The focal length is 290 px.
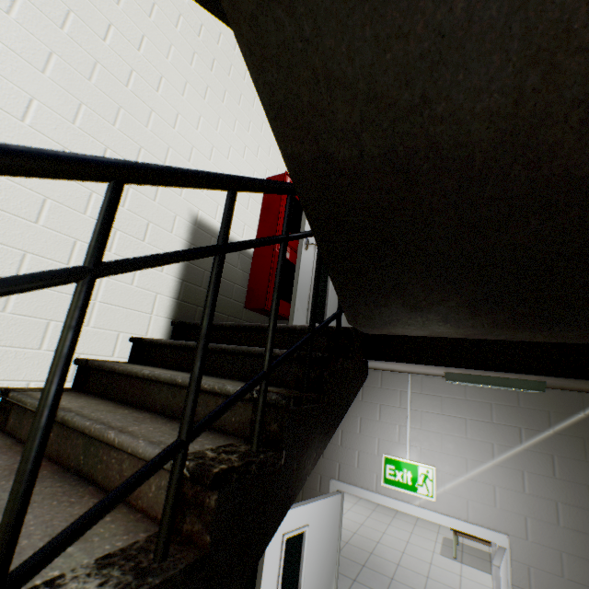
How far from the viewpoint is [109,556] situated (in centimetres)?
64

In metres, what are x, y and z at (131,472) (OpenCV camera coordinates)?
(-0.50, 0.54, 0.89)

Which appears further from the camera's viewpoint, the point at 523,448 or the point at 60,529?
the point at 523,448

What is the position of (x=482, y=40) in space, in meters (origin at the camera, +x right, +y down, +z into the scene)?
(0.42, -0.56, 0.65)

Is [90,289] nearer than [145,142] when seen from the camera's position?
Yes

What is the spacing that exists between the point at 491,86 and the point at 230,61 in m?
3.19

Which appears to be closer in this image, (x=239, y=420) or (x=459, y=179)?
(x=459, y=179)

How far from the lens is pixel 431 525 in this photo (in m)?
7.20

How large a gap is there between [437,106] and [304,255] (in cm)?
221

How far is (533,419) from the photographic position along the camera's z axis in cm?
249

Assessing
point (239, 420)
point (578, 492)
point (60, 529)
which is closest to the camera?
point (60, 529)

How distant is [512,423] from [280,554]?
2247 millimetres

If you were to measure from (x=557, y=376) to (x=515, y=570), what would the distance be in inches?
83.9

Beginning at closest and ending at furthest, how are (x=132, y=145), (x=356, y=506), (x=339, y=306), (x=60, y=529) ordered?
(x=60, y=529) < (x=339, y=306) < (x=132, y=145) < (x=356, y=506)

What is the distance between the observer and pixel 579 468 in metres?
2.28

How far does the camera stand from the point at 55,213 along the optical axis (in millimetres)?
1702

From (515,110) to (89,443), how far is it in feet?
5.31

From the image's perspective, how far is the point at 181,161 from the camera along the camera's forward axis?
2465 mm

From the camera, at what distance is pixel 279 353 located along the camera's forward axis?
4.65 ft

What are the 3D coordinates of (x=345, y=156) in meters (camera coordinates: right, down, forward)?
(0.16, -0.44, 0.94)

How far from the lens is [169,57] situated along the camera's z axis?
239cm

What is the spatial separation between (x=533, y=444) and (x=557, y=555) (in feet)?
2.46

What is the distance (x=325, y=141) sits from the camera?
92 cm
